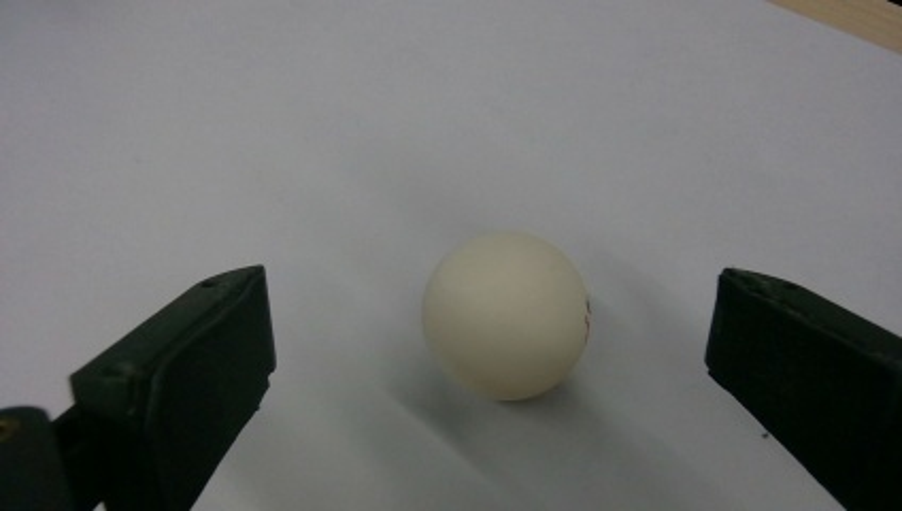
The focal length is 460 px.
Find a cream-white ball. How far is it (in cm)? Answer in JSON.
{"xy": [505, 303], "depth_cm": 9.7}
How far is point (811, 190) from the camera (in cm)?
15.8
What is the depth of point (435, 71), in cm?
17.9
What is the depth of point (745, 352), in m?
0.080
